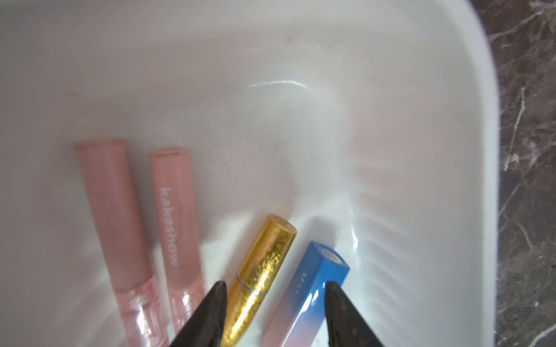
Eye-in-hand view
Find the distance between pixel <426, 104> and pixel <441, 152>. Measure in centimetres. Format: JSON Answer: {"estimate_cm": 1.6}
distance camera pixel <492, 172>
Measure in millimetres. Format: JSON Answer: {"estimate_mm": 62}
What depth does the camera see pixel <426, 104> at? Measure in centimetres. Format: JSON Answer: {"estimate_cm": 7.0}
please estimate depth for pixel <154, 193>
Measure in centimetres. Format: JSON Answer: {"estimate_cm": 9.0}
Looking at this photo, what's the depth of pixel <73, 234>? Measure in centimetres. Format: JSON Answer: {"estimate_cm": 9.1}
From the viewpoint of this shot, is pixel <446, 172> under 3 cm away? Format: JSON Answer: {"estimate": false}
